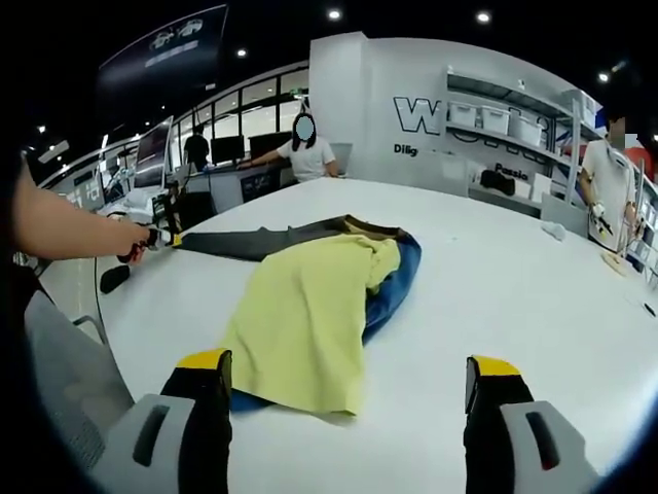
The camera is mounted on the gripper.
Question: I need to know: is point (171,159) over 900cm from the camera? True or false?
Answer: false

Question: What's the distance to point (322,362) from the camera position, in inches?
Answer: approximately 7.5in

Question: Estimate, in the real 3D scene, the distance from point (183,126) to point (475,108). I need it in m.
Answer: approximately 6.621m

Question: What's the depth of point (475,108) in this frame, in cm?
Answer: approximately 137.0cm

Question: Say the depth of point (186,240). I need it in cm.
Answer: approximately 46.3cm

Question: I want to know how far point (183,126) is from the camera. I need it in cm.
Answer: approximately 397.9cm

